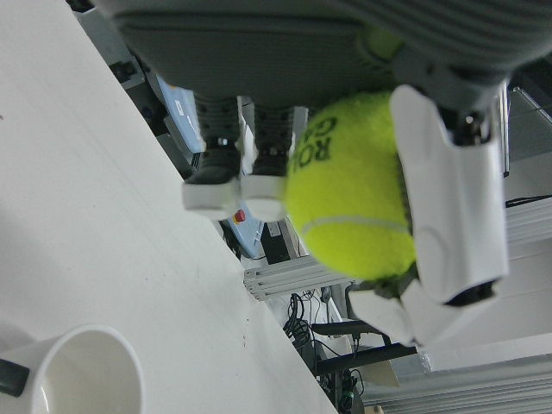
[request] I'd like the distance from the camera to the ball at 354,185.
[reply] Estimated at 10.1 cm.
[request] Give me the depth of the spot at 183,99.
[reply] The depth is 66.7 cm.
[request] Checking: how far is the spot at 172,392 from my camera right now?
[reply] Depth: 46.0 cm.
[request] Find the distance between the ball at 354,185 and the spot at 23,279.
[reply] It comes to 32.1 cm.
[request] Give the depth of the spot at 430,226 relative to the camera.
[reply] The spot at 430,226 sits about 8.3 cm away.
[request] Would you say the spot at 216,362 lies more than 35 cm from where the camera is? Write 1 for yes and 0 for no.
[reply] 1
